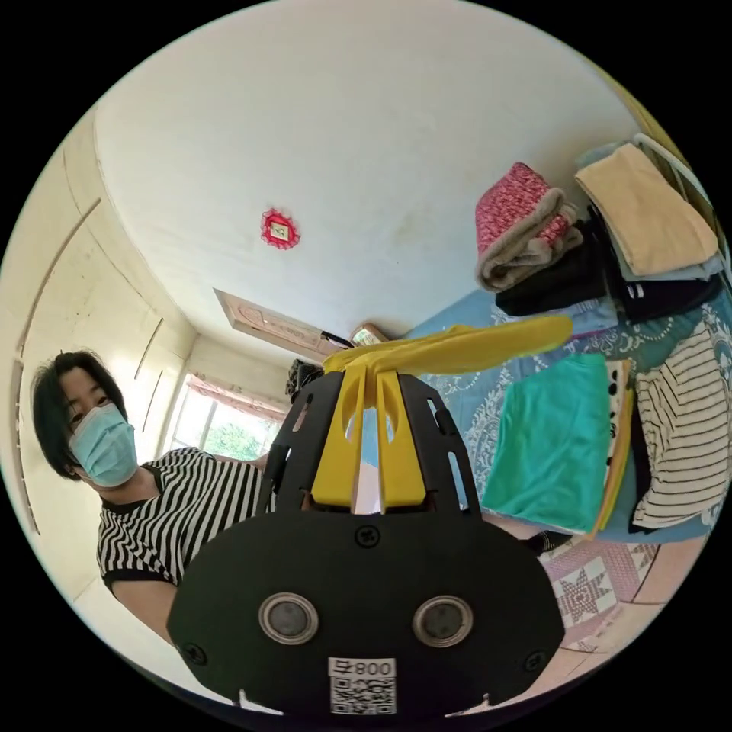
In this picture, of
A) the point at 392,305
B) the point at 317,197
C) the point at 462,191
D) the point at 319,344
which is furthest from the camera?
the point at 319,344

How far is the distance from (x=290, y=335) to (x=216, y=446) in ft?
9.273

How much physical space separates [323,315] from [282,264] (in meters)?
0.639

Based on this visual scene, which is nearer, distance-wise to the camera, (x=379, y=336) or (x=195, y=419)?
(x=379, y=336)

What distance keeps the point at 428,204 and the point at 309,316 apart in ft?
4.827

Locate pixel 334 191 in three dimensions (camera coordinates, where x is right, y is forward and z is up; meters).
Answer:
(-0.153, 0.741, 0.798)

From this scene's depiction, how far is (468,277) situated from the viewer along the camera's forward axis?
1046 millimetres

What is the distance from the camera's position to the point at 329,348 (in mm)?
2791

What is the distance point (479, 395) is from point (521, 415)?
1.064ft

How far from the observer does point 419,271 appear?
1.122 m

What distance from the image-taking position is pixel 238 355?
146.45 inches

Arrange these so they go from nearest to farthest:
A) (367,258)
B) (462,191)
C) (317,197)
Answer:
(462,191), (317,197), (367,258)

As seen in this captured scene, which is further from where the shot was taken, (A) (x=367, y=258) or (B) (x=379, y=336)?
(B) (x=379, y=336)

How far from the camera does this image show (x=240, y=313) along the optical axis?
8.227ft

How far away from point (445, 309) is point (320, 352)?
2137 mm

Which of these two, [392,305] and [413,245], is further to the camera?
[392,305]

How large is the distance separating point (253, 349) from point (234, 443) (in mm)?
1894

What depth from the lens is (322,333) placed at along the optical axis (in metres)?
2.241

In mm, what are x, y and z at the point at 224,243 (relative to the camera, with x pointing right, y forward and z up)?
(-1016, 1135, 902)

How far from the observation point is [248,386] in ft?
12.209

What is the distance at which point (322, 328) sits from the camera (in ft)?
6.974

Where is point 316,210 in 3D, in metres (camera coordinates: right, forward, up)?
(-0.260, 0.857, 0.792)

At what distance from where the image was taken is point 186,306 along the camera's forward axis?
2386 millimetres
